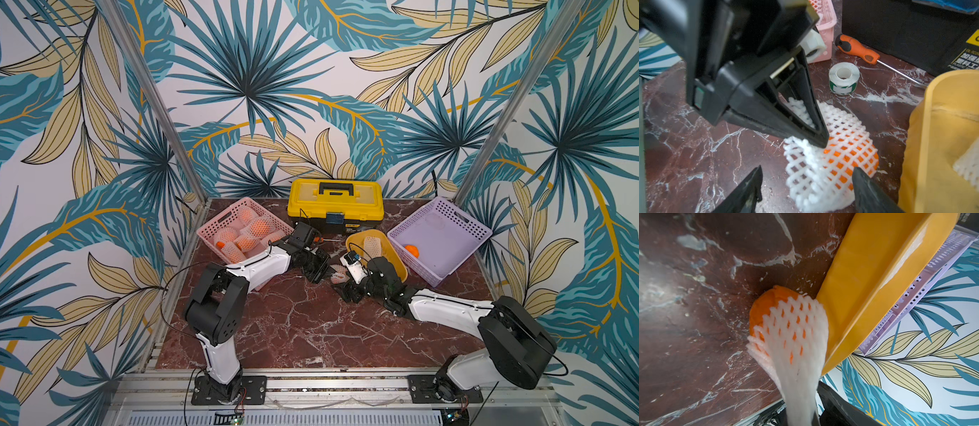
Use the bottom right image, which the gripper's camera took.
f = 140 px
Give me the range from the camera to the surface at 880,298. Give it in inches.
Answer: Somewhere near 10.8 inches.
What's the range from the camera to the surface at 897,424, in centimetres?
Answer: Its depth is about 57.0 centimetres.
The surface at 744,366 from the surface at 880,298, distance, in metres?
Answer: It comes to 0.256 metres.
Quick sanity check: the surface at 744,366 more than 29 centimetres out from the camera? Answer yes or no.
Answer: no
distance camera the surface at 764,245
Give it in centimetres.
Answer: The depth is 10.5 centimetres.
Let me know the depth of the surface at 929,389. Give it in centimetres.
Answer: About 53.6 centimetres.
